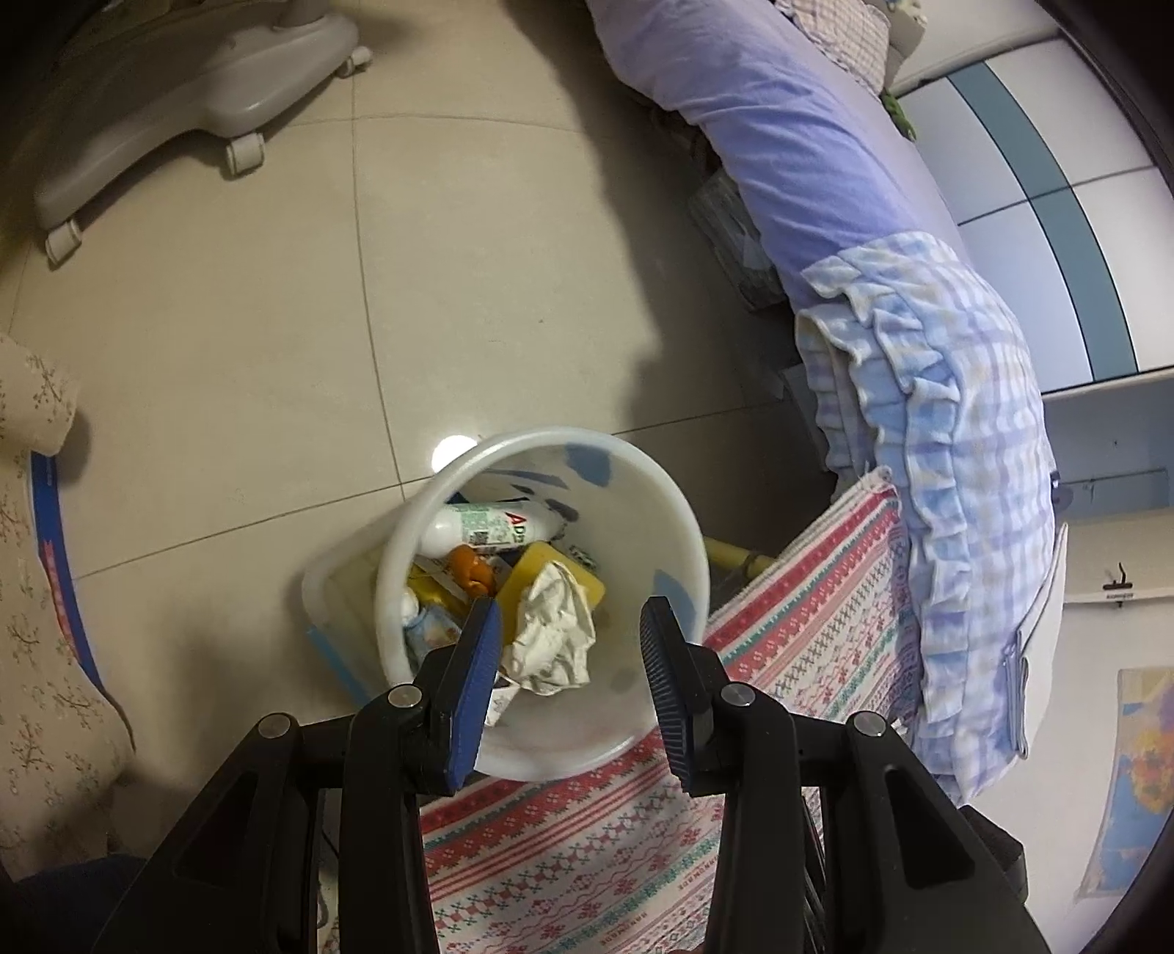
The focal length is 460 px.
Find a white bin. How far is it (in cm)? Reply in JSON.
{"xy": [633, 521], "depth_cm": 29.5}
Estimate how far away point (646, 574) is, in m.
0.300
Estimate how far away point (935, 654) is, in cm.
35.8
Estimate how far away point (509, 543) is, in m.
0.320
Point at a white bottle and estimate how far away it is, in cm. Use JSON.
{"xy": [491, 528], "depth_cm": 31.6}
